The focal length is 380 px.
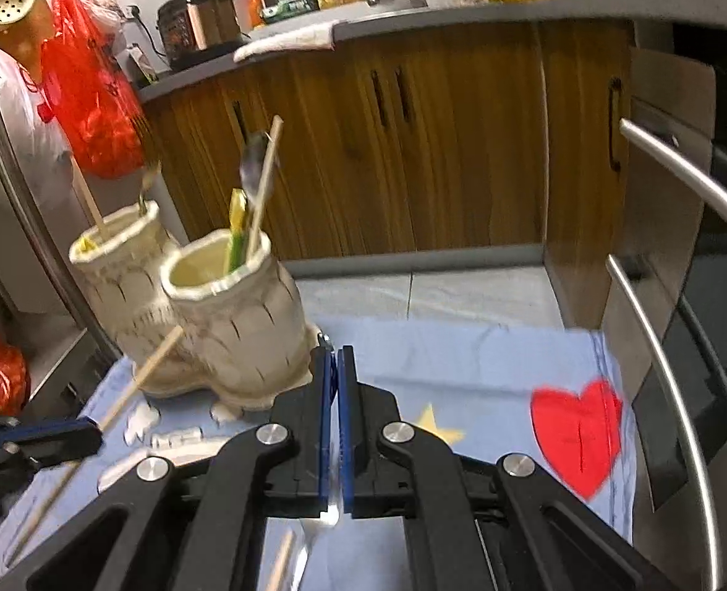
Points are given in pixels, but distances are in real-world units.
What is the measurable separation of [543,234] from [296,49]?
2.940ft

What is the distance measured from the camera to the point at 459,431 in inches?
9.44

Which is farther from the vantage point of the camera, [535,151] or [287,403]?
[535,151]

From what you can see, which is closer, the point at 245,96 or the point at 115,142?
the point at 115,142

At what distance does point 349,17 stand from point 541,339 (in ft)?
4.75

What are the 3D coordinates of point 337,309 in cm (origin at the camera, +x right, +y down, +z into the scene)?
(-8.2, 4.5, 119.6)

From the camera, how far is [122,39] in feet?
2.37

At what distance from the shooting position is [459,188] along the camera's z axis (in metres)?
1.03

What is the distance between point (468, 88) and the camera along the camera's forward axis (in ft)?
2.77

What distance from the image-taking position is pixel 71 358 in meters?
0.46

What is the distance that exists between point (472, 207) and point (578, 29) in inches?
24.62

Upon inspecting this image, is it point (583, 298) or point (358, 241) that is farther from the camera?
point (358, 241)

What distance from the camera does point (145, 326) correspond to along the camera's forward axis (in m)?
0.24

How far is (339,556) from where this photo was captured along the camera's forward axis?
7.28 inches

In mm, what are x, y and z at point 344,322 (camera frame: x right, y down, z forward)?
(-18, 25, 346)

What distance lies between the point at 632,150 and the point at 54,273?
88.9 cm

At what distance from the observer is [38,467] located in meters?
0.11

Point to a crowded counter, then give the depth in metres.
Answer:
(520, 10), 0.668 metres
